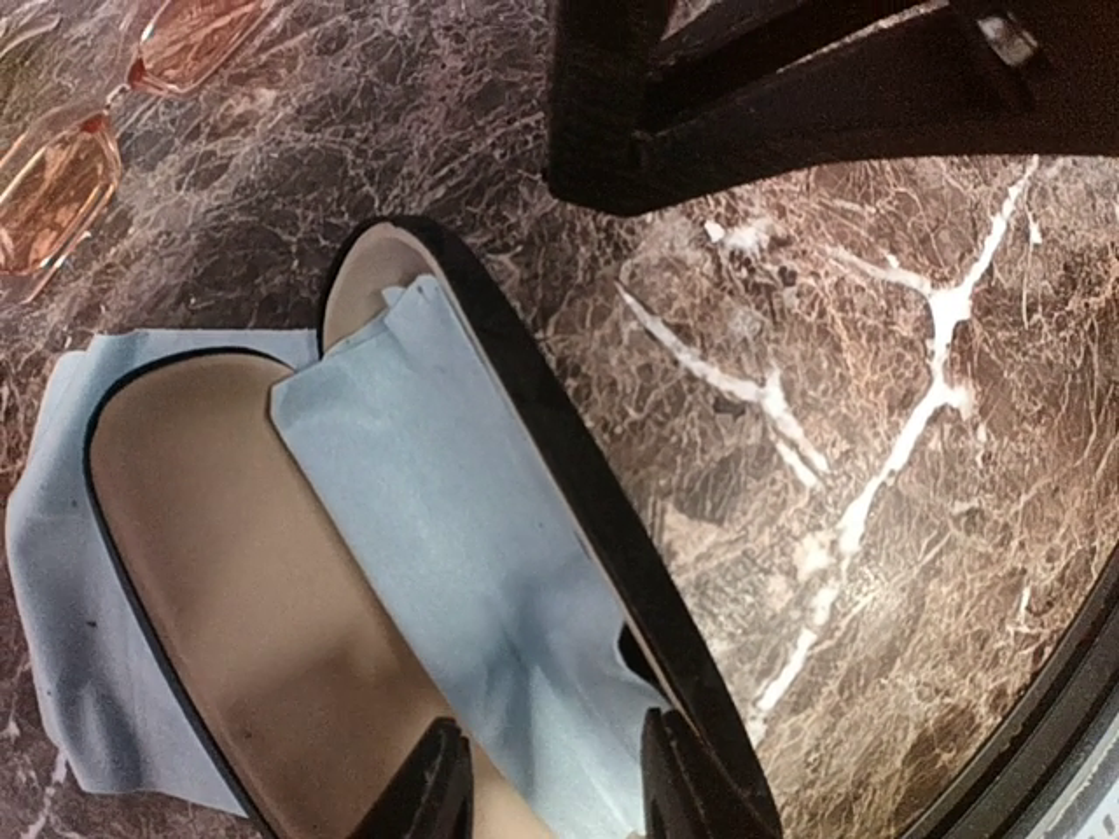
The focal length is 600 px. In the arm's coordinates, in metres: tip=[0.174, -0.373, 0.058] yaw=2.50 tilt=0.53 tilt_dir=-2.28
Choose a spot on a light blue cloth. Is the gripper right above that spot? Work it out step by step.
Light blue cloth: at (403, 429)
Where the gripper would land: (552, 684)
Error right in the image ≈ -0.032 m
Error up in the image ≈ 0.057 m
Image right, in the arm's axes = (cos(yaw), sin(yaw)) = (cos(2.50), sin(2.50)) = (-0.801, 0.598)
Image up, in the arm's axes = (-sin(yaw), cos(yaw)) = (-0.598, -0.801)
Move = error right × image right + error up × image up = -0.032 × (-0.801, 0.598) + 0.057 × (-0.598, -0.801) = (-0.008, -0.065) m
New position = tip + move = (0.174, -0.373) + (-0.008, -0.065) = (0.166, -0.438) m
Length of the move = √((-0.008)² + (-0.065)²) = 0.065 m
Lined up (within 0.02 m)? 0.065 ≥ 0.02, so no
